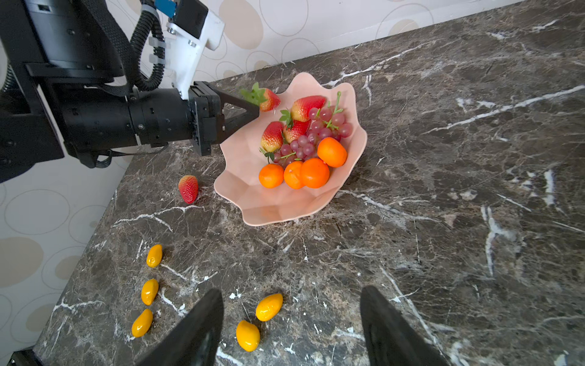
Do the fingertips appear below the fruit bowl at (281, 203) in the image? Yes.
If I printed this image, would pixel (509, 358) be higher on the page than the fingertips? No.
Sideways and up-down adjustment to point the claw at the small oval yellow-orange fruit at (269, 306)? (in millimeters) Left by 28 mm; down by 170 mm.
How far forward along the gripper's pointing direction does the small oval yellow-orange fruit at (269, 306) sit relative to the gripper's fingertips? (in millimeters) Around 108 mm.
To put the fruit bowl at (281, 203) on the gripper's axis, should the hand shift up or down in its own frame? Down.
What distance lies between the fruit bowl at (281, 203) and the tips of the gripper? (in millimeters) Around 226 mm.
